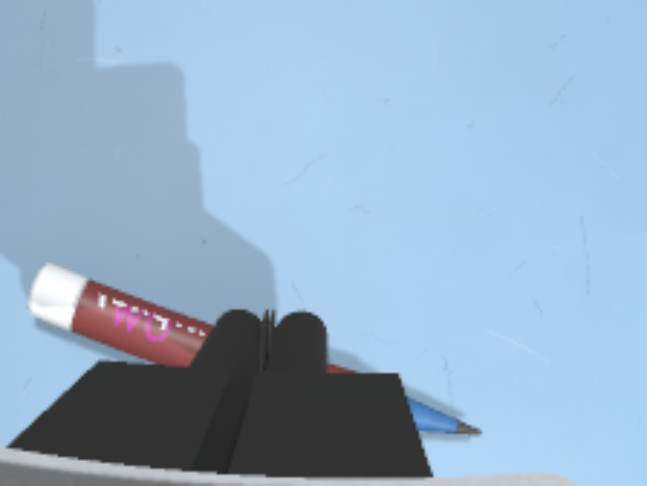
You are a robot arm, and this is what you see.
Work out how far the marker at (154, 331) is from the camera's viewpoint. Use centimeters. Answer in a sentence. The marker at (154, 331) is at a depth of 16.1 centimeters.
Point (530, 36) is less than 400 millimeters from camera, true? Yes
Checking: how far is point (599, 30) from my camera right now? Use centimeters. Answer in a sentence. The estimated depth of point (599, 30) from the camera is 21.9 centimeters.
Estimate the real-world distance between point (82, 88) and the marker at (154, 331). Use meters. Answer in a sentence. The vector from point (82, 88) to the marker at (154, 331) has a length of 0.076 meters.
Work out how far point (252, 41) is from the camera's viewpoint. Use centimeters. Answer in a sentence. Point (252, 41) appears at a camera distance of 19.2 centimeters.
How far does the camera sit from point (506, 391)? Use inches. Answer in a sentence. In camera coordinates, point (506, 391) has a depth of 7.6 inches.
